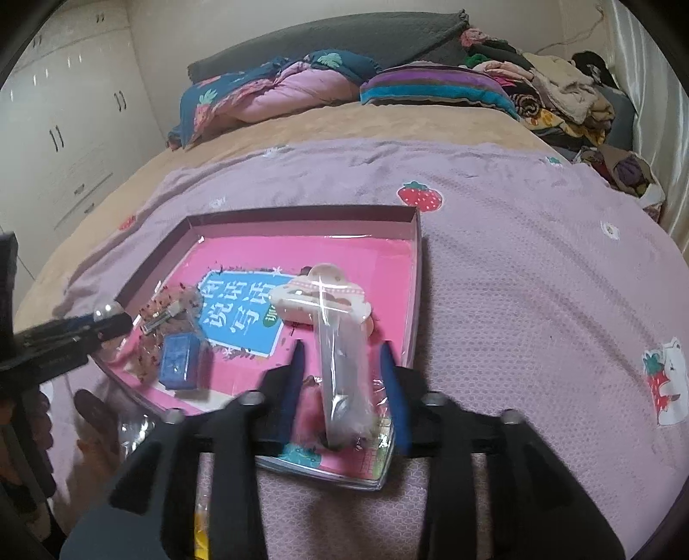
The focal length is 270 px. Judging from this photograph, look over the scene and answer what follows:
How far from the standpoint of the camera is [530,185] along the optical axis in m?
0.297

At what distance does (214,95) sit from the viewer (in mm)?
877

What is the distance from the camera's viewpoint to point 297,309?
0.185 m

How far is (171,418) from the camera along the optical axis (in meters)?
0.062

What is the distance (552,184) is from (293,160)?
0.456 m

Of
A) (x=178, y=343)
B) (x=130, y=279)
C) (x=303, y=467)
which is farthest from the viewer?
(x=130, y=279)

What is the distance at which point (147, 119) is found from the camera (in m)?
1.755

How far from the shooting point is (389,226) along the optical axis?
9.95 inches

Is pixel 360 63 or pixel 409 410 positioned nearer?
pixel 409 410

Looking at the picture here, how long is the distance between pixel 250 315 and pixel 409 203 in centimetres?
21.4

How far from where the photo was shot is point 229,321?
216 millimetres

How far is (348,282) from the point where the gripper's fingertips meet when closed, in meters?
0.071

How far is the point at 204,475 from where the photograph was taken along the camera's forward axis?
0.120 metres

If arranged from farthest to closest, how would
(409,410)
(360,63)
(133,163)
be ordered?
(133,163)
(360,63)
(409,410)

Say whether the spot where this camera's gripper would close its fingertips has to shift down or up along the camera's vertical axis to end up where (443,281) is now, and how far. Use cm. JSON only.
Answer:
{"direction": "up", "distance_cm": 3.8}

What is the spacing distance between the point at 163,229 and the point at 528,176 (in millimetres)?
596

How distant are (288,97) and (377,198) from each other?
975 mm

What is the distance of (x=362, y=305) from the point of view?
0.575ft

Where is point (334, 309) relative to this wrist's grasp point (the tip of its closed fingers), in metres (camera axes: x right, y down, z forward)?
(-0.006, -0.020, 0.038)

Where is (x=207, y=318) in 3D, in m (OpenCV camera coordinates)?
(-0.125, 0.032, 0.222)

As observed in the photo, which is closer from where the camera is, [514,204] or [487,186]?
[514,204]

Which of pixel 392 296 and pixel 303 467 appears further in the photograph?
pixel 392 296

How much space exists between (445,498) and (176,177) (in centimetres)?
73.1

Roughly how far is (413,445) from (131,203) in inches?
37.98

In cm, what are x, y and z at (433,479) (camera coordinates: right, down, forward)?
(2.1, 4.6, 4.6)

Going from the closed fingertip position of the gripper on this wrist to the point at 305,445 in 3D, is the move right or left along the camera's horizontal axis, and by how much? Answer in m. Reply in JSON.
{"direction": "left", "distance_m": 0.024}

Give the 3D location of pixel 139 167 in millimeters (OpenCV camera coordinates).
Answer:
(-1974, -1130, 1826)
